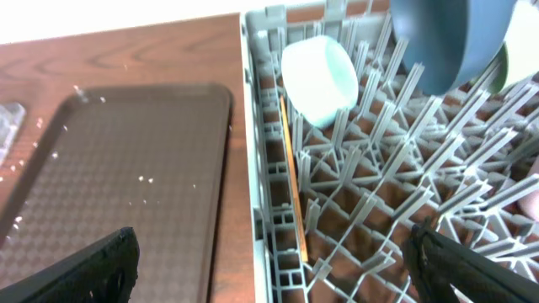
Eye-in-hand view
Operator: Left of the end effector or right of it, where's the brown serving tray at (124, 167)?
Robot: left
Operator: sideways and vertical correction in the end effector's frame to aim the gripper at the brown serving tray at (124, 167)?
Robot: 21.1 centimetres to the left, 11.8 centimetres down
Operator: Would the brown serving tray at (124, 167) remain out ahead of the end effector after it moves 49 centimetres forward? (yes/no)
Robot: no
